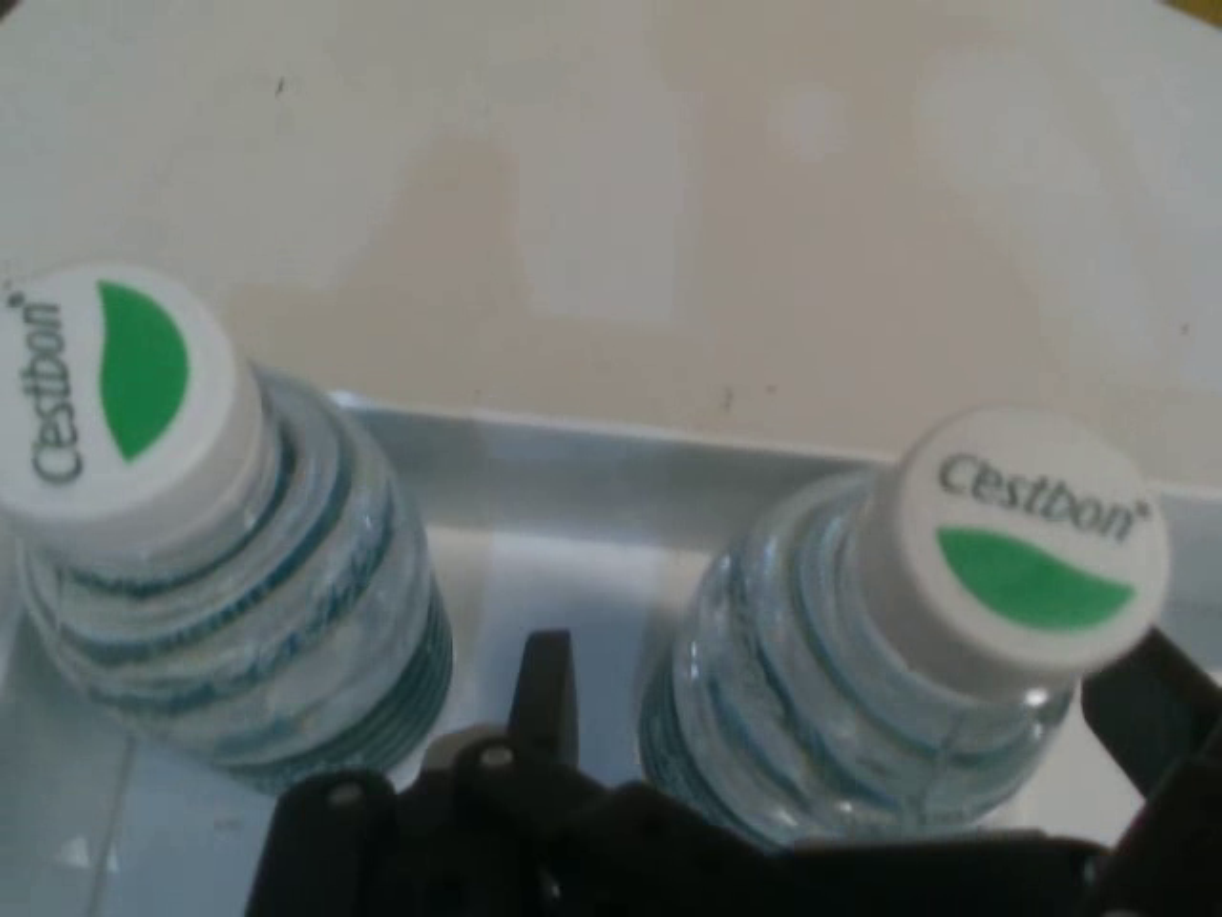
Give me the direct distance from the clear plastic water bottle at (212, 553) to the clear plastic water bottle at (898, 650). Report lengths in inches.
3.3 inches
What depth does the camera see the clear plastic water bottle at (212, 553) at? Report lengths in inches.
5.6 inches
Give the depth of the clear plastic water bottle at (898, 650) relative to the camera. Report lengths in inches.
5.5 inches
